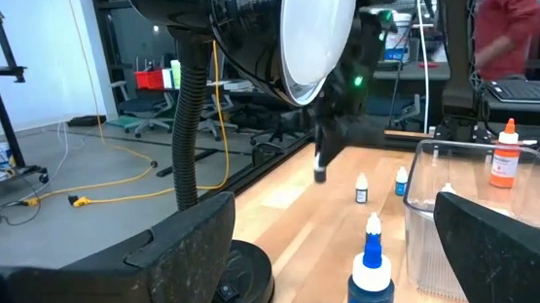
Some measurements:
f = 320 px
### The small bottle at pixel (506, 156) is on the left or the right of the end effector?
right

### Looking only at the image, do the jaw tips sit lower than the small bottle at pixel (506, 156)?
yep

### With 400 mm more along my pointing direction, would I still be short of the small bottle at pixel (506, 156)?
nope

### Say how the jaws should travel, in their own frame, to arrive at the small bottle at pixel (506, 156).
right: 268 mm; down: 103 mm; forward: 318 mm

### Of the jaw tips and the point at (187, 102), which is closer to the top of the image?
the point at (187, 102)

